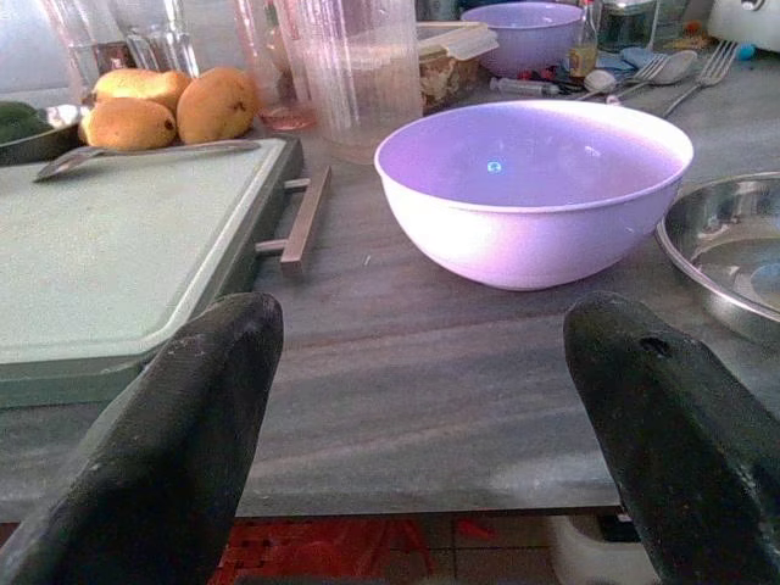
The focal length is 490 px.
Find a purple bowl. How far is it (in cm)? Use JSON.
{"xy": [531, 183], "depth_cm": 26.5}
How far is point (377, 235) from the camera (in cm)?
29.1
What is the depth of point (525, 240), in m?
0.18
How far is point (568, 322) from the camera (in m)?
0.10
